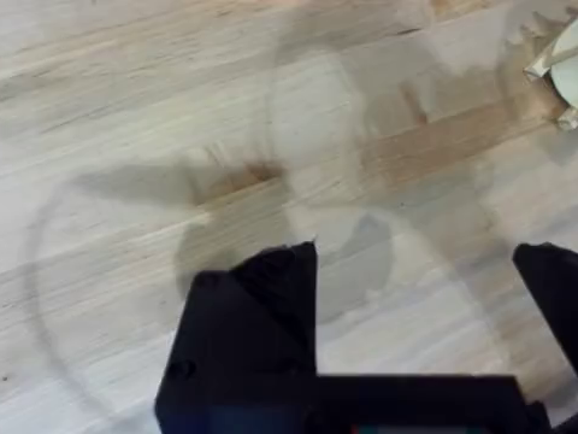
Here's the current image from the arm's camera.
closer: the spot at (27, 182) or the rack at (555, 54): the spot at (27, 182)
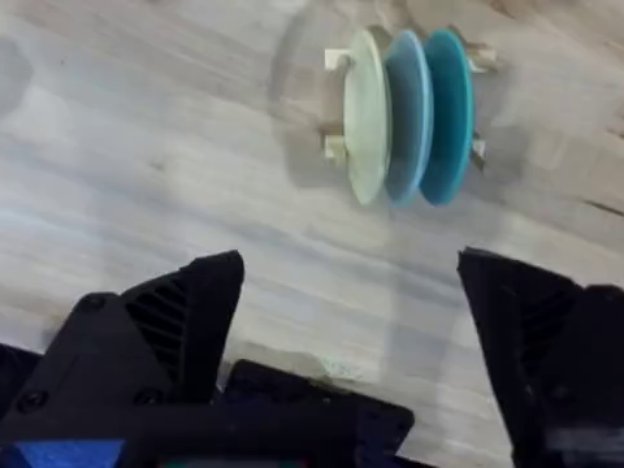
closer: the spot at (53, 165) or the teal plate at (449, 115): the teal plate at (449, 115)
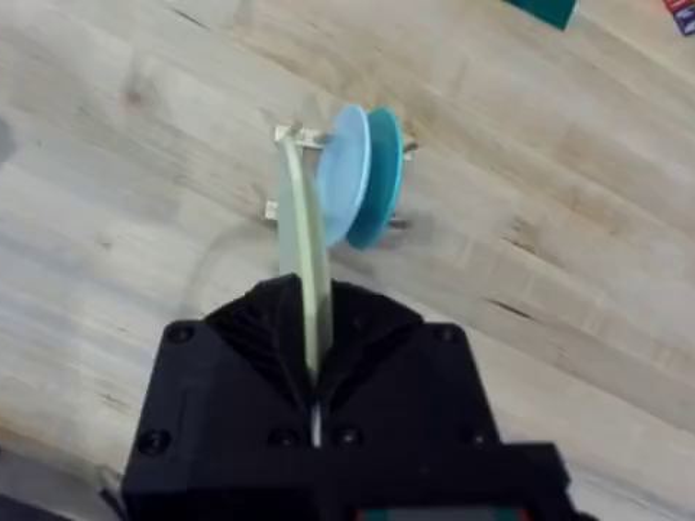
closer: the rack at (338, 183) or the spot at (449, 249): the rack at (338, 183)
